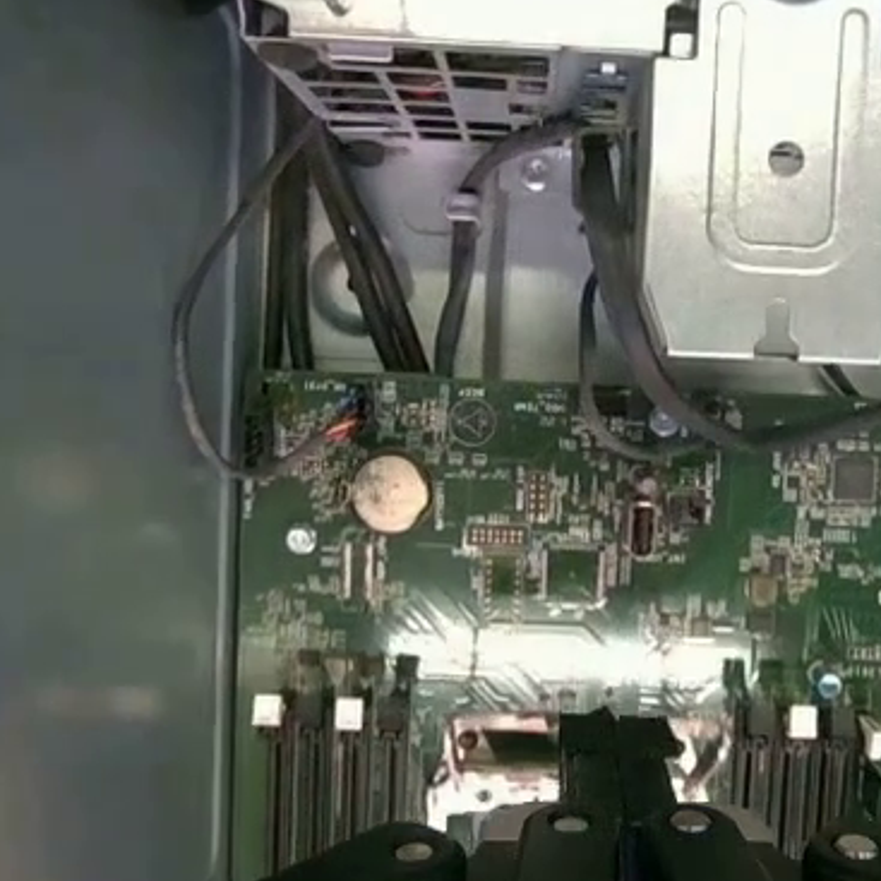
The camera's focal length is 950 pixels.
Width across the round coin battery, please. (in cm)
Maybe 2.1 cm.
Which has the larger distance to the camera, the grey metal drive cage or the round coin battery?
I think the round coin battery.
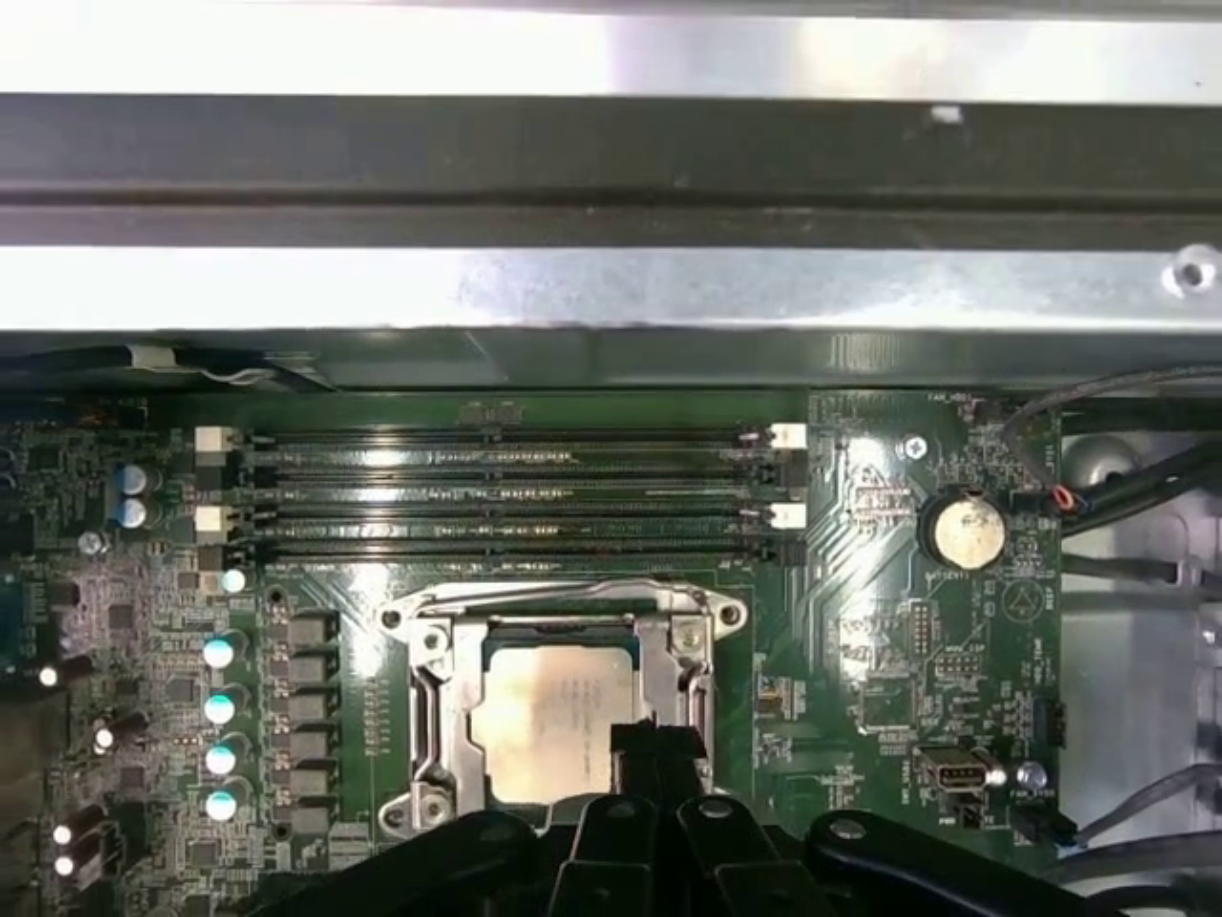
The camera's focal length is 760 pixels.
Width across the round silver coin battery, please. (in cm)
Maybe 2.3 cm.
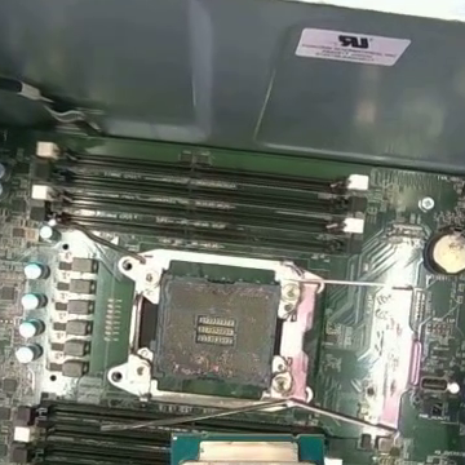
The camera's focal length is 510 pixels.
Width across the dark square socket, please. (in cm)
Maybe 5.9 cm.
